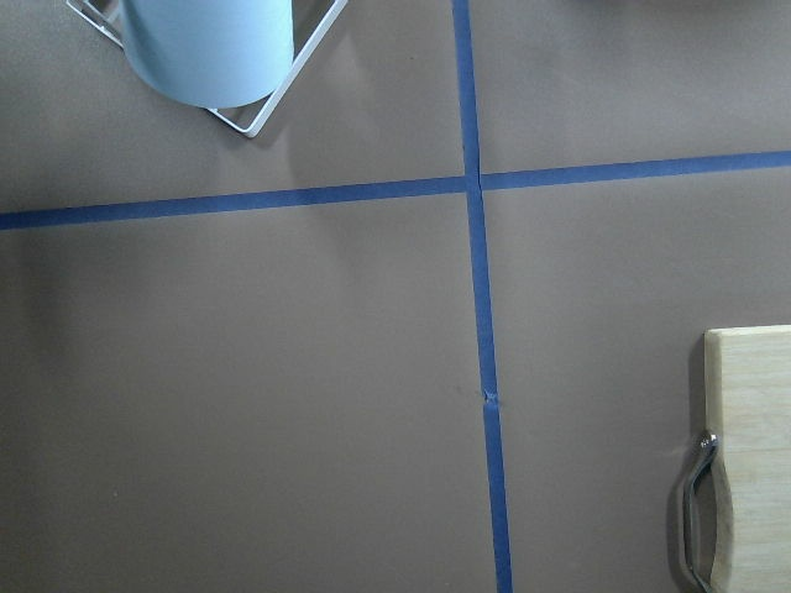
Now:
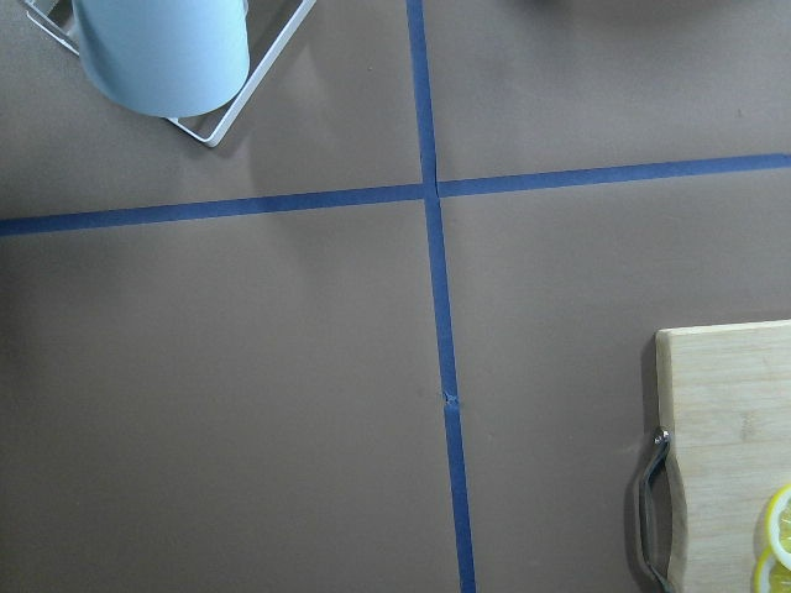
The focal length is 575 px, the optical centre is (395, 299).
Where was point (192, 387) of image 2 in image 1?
[229, 380]
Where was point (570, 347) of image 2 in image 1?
[614, 346]
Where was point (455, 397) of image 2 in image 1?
[494, 395]
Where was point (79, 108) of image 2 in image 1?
[118, 97]
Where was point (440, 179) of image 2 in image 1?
[483, 172]
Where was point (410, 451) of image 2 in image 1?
[448, 449]
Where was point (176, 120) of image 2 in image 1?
[215, 110]
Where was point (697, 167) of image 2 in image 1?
[752, 160]
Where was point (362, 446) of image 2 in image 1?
[399, 443]
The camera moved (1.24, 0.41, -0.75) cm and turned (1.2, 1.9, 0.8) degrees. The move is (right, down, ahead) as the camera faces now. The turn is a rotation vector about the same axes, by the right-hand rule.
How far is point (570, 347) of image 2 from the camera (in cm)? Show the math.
In image 1: (614, 346)
Lens distortion: small
Corrected for the turn = (614, 346) rotated by (-1.2, -1.9, -0.8) degrees = (594, 355)
Shift in x = 594 - 570 = 24 px
Pixels from centre = 594 - 395 = 199 px
Depth = (focal length * move right - pixels from centre * move ahead) / shift = (575 * 1.24 - 199 * (-0.75)) / 24 = (713 - (-149.25)) / 24 = 862.25 / 24 = 35.9 cm
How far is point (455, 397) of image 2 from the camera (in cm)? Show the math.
In image 1: (494, 395)
Lens distortion: small
Corrected for the turn = (494, 395) rotated by (-1.2, -1.9, -0.8) degrees = (476, 406)
Shift in x = 476 - 455 = 21 px
Pixels from centre = 476 - 395 = 81 px
Depth = (focal length * move right - pixels from centre * move ahead) / shift = (575 * 1.24 - 81 * (-0.75)) / 21 = (713 - (-60.75)) / 21 = 773.75 / 21 = 36.8 cm
